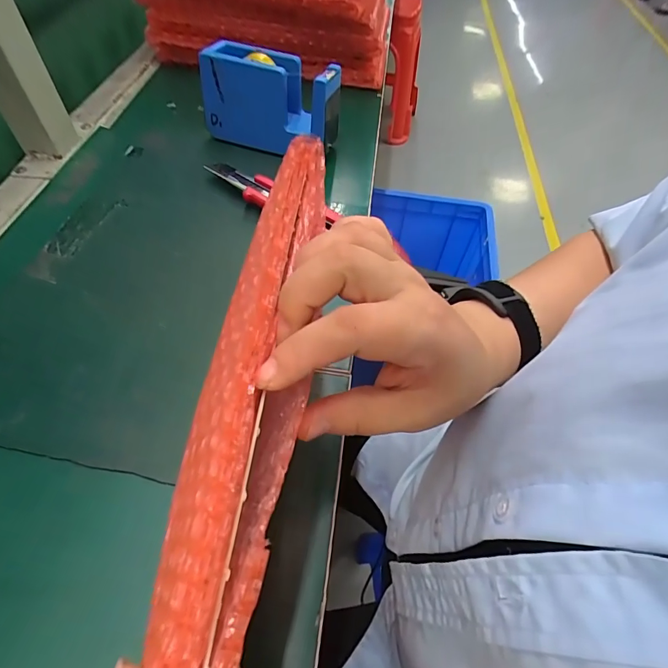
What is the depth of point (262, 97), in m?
0.383
